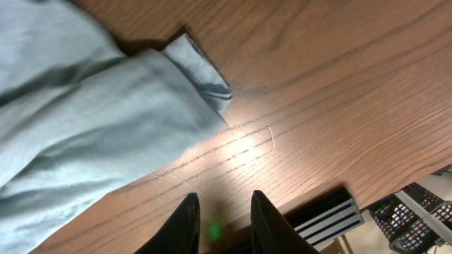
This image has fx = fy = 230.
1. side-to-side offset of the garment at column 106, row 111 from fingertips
Left: 10.8 cm
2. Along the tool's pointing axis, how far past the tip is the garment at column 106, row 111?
12.2 cm
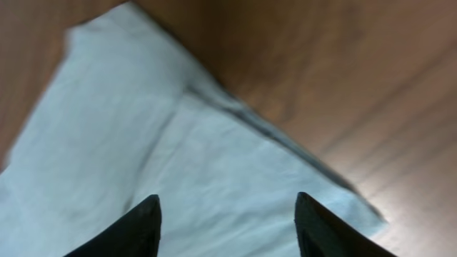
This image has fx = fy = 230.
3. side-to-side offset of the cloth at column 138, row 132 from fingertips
Left: 8.0 cm
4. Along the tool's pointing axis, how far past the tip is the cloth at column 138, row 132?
11.7 cm
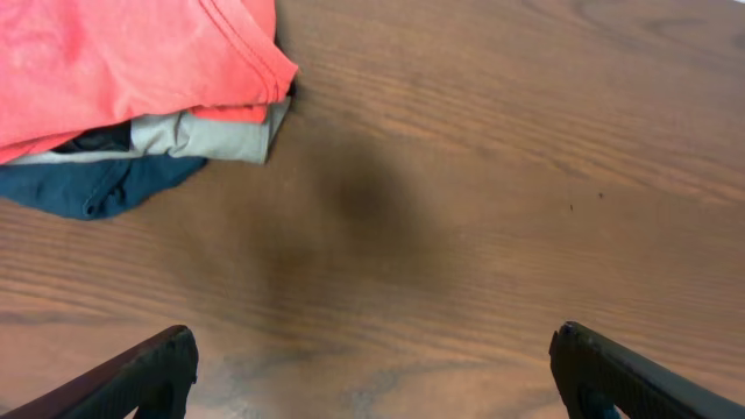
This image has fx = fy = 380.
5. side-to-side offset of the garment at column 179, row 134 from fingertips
Left: 13.7 cm
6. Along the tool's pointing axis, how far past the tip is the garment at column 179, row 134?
18.8 cm
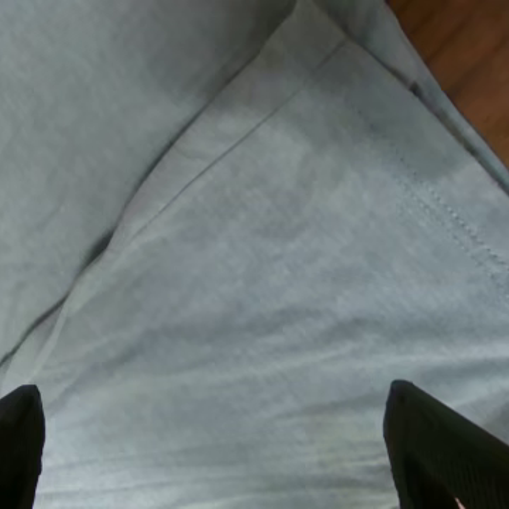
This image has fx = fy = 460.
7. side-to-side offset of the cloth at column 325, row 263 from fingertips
Right: 4.4 cm
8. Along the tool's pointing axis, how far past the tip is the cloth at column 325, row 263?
9.0 cm
